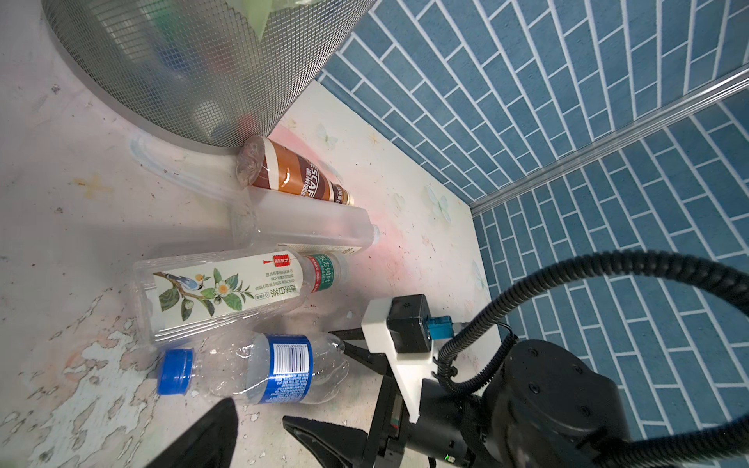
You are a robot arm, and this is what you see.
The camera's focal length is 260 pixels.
To make the tea bottle located at 226,291 as far from the camera as the brown coffee bottle located at 295,178, which way would the tea bottle located at 226,291 need to move, toward the camera or away from the camera?
Answer: Away from the camera
Do you disagree or agree: the gripper isn't to the right of the brown coffee bottle located at 295,178 in the wrist camera image.
Answer: Disagree
If the tea bottle located at 226,291 and the brown coffee bottle located at 295,178 were lined up directly in front of the lens without changing how far each is from it, which would stay fully visible, the tea bottle located at 226,291 or the brown coffee bottle located at 295,178?
Answer: The tea bottle
